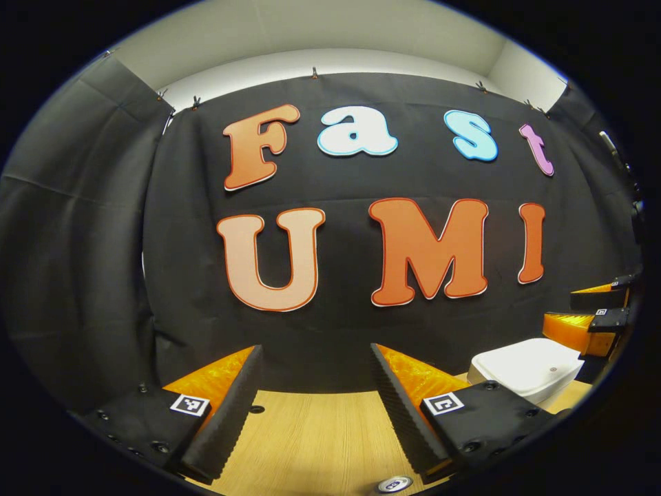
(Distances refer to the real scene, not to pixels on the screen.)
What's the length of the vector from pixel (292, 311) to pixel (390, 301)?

250 mm

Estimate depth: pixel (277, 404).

477 mm

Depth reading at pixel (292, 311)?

535 mm

